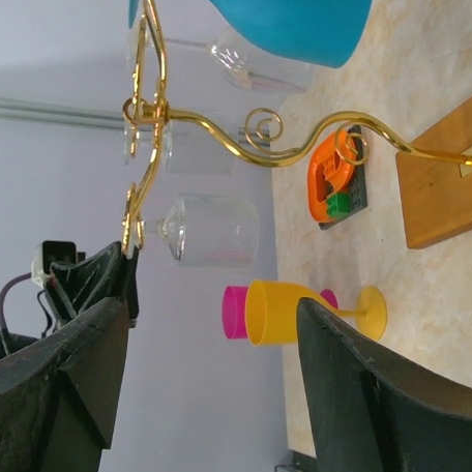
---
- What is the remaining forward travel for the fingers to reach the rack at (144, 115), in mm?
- 220 millimetres or so.
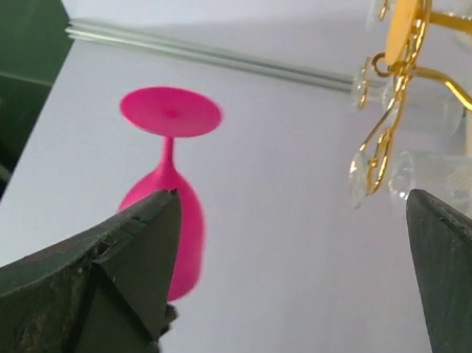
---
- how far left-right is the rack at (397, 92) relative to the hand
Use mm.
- For the rack at (397, 92): 89 millimetres to the right.
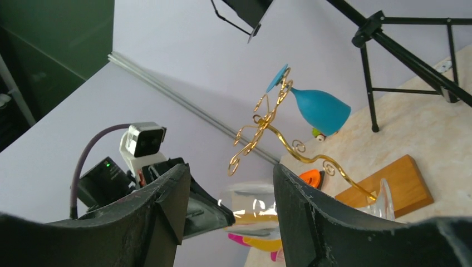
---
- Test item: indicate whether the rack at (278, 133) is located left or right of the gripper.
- Should be right.
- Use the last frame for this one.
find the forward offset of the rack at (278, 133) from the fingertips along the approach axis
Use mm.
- 240 millimetres in the pointing direction.
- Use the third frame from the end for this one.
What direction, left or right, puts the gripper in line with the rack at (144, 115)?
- Left, that's it.
